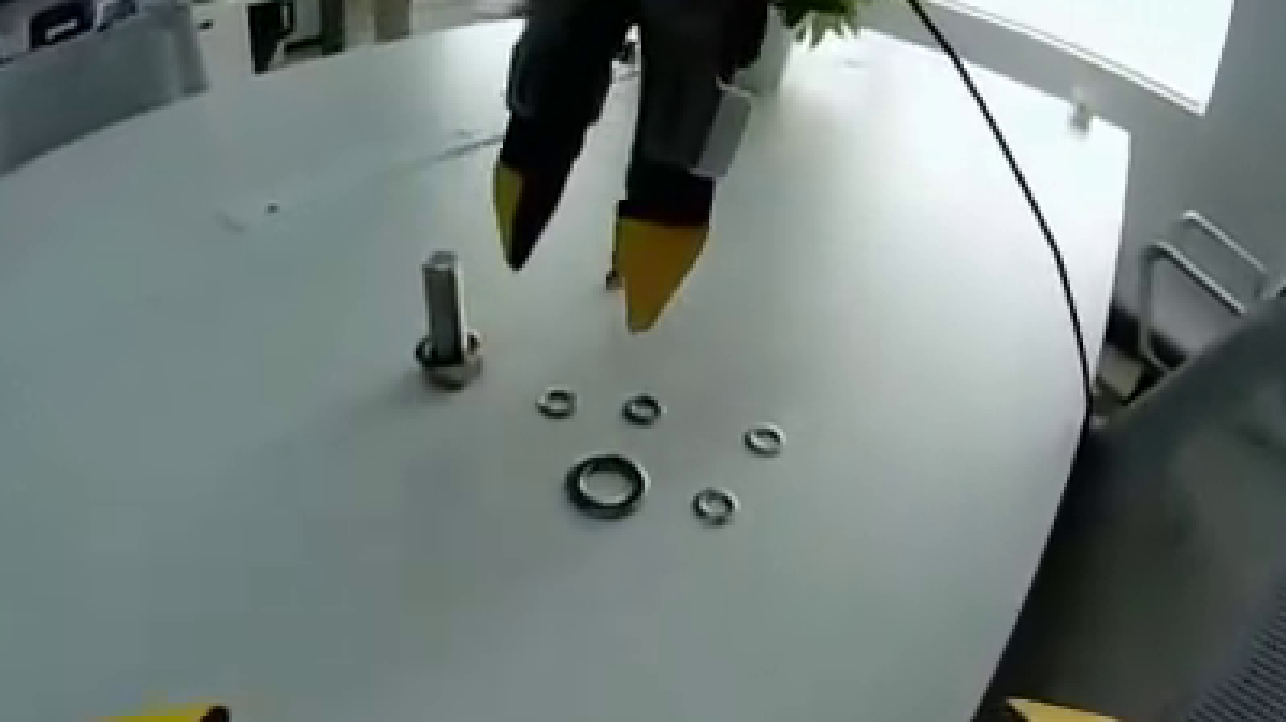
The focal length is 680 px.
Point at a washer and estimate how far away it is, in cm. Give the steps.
Pixel: (604, 485)
Edge pixels: (565, 486), (646, 486)
Size in pixels = 646 - 565 = 81 px
Actual size: about 3.5 cm
Distance from the camera = focal length * actual size / size in pixels = 680 * 3.5 / 81 = 29.4 cm
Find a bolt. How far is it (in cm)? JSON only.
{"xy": [449, 323], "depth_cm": 32.6}
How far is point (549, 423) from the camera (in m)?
0.326
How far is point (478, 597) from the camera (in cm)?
25.1
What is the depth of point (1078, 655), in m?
0.229
